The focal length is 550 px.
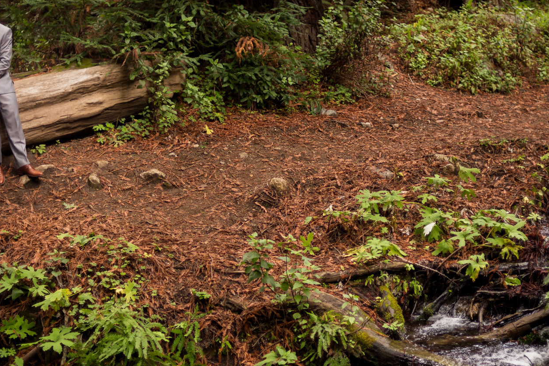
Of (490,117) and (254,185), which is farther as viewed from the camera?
(490,117)

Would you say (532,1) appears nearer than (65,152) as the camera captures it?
No

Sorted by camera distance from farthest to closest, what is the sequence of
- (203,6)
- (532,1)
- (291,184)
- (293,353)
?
(532,1), (203,6), (291,184), (293,353)

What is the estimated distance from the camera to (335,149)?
7.24m

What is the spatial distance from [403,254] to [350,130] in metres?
3.25

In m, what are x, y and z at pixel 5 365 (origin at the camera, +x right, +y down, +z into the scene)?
(-2.11, 1.43, 4.40)

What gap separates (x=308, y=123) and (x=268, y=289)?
3.97 meters

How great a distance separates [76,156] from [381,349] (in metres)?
4.30

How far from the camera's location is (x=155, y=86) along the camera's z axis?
24.1 ft

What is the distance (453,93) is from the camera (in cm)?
1007

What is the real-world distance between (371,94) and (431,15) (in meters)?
4.12

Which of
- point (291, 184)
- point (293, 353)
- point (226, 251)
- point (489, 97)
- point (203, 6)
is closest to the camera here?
point (293, 353)

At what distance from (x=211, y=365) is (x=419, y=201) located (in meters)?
2.78

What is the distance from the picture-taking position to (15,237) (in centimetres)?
498

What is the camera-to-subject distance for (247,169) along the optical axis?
669 centimetres

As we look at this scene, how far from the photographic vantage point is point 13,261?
4730mm

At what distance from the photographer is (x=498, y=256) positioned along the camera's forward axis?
16.9 ft

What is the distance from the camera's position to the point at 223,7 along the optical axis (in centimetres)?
826

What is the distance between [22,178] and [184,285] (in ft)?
8.26

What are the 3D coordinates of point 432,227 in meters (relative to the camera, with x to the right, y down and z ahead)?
(1.53, 0.43, 5.32)

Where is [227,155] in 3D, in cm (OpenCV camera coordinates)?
(-59, -34, 700)

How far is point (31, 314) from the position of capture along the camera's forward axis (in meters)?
4.51

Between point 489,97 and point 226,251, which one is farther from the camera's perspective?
point 489,97
